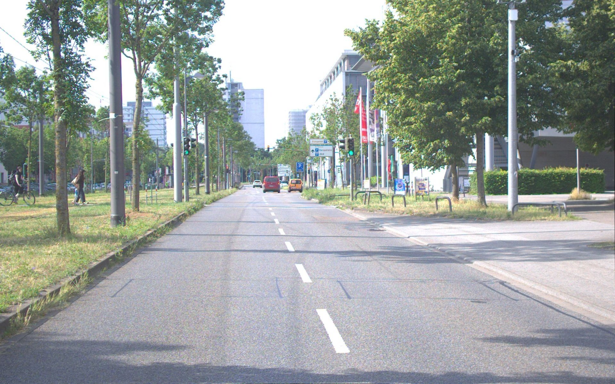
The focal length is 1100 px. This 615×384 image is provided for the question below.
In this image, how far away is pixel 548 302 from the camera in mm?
13316

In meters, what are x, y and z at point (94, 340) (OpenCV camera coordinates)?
(-1.91, 1.36, 9.92)

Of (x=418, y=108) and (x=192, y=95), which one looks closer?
(x=418, y=108)

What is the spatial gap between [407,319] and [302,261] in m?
7.24

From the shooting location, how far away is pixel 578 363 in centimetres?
902

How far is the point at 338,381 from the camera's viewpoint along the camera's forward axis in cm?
808

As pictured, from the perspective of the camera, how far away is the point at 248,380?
809 centimetres

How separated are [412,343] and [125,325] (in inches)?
114

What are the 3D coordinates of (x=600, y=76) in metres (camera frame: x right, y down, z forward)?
(11.65, -4.38, 43.35)

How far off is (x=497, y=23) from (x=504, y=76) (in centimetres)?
205

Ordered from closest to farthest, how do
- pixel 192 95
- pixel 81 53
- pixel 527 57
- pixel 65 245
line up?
pixel 65 245 < pixel 81 53 < pixel 527 57 < pixel 192 95

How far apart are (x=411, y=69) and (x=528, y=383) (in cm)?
3095

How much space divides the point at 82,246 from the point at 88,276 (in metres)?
4.16

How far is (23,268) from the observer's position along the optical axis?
1510 centimetres

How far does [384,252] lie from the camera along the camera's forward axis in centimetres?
2105

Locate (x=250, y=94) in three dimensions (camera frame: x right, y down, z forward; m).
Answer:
(-3.76, -6.31, 74.19)

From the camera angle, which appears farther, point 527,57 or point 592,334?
point 527,57

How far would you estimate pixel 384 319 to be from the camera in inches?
454

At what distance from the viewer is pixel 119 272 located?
16.5m

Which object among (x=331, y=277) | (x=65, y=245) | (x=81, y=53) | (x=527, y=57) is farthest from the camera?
(x=527, y=57)

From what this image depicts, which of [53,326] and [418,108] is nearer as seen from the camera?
[53,326]

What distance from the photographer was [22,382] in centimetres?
782

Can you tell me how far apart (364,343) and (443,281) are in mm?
5892
